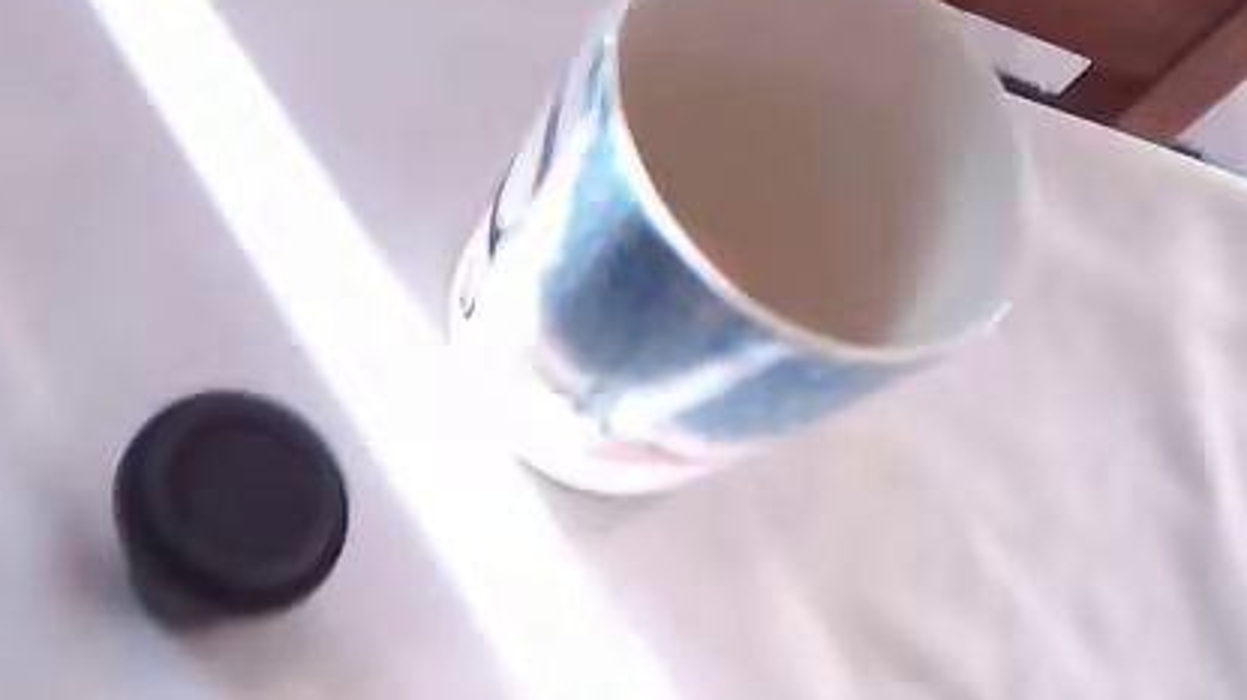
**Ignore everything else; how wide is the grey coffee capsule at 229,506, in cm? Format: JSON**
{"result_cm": 3.7}

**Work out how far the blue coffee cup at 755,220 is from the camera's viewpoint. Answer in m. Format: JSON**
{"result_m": 0.272}

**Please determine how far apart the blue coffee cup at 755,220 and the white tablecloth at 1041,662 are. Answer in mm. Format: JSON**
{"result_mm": 122}

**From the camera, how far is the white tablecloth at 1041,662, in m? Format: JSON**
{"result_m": 0.307}

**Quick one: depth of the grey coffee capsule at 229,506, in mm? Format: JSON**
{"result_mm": 214}

